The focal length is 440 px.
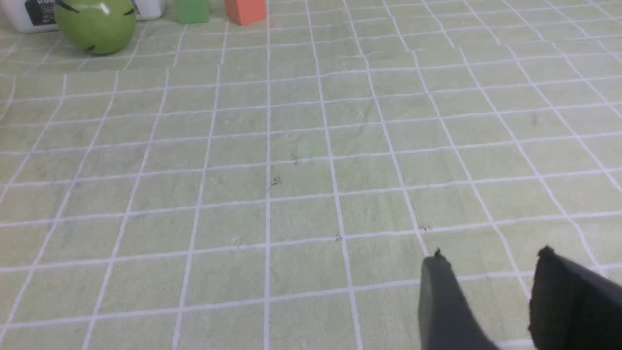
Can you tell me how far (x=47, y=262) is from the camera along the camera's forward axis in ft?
0.924

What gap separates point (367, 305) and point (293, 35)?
35.4 centimetres

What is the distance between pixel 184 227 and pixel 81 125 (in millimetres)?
173

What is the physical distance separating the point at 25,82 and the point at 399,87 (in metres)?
0.380

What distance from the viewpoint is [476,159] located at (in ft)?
1.095

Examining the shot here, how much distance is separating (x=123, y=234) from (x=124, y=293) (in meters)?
0.049

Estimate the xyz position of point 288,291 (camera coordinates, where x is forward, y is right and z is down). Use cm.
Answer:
(25.7, -1.3, 6.6)

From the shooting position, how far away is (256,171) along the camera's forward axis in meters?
0.334

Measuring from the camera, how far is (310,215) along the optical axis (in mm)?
300

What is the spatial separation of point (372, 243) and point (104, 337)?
163 mm

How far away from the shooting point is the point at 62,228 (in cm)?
30.4

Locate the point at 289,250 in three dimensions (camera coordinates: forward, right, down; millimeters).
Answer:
(279, -14, 46)

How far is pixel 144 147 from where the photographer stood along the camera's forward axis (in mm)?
364

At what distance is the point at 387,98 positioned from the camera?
0.401 meters

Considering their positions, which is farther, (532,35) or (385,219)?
(532,35)

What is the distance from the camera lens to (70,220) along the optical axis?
0.309m

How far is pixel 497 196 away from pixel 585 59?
227 mm

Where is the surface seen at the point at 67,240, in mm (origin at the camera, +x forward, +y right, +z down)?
(296, -164, 42)

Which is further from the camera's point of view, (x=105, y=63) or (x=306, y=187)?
(x=105, y=63)

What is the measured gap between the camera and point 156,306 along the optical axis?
0.831ft

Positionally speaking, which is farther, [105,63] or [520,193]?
[105,63]
